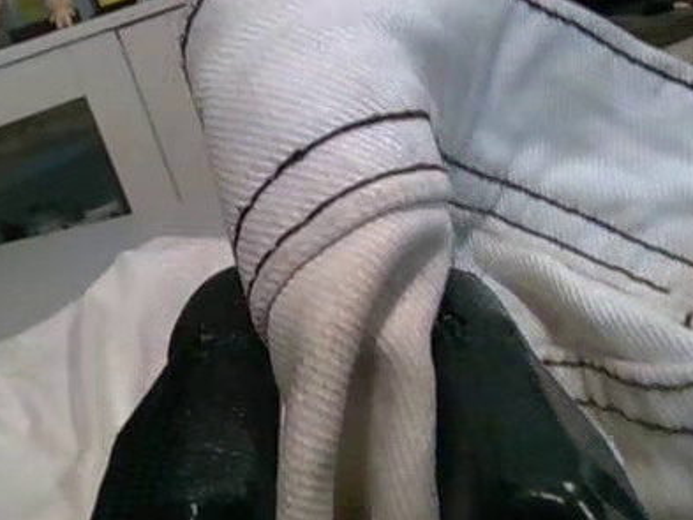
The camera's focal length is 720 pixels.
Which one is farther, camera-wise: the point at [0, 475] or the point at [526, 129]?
the point at [0, 475]
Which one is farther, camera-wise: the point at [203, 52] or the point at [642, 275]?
the point at [642, 275]
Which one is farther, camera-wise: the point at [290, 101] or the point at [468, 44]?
the point at [468, 44]
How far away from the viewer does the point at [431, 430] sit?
about 0.064 meters
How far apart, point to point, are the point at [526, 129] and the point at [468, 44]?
about 0.017 meters
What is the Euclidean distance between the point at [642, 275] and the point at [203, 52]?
about 0.068 meters
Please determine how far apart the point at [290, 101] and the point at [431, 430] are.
about 0.033 meters
